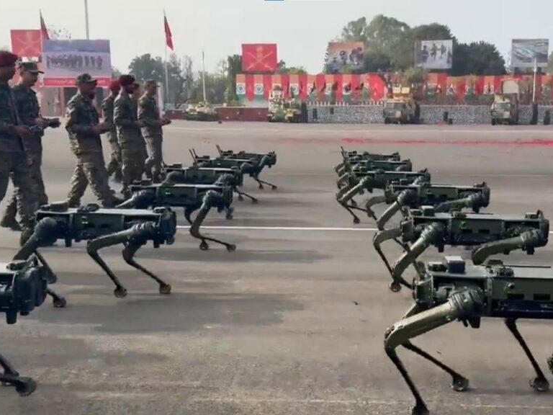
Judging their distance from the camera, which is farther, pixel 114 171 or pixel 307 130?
pixel 307 130

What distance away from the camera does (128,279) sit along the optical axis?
24.6 feet

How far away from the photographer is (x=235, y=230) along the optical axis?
1034cm

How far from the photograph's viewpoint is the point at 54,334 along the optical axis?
227 inches

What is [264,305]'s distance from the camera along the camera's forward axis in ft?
21.6

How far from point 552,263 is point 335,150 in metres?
16.7

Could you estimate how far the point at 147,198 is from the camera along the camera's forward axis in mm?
8681

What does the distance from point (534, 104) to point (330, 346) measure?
46656mm

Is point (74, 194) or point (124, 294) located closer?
point (124, 294)

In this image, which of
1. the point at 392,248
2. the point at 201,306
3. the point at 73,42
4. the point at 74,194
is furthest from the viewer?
the point at 73,42

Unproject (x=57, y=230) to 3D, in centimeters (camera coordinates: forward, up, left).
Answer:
(675, -22, 204)

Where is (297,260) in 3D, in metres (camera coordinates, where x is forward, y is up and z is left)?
(8.42, -0.62, -0.24)

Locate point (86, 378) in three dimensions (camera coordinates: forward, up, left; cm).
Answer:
(488, -115, 128)

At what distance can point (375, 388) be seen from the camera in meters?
4.68

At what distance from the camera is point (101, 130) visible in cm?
1035

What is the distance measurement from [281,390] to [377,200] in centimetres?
565

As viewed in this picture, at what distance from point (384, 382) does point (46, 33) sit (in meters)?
48.8

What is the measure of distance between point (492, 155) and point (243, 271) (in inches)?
676

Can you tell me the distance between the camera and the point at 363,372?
4.95 m

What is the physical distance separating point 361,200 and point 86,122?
214 inches

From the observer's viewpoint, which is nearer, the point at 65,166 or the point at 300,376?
the point at 300,376

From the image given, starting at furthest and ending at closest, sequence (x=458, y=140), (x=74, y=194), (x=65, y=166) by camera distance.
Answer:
(x=458, y=140), (x=65, y=166), (x=74, y=194)

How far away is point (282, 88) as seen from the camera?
6669 centimetres
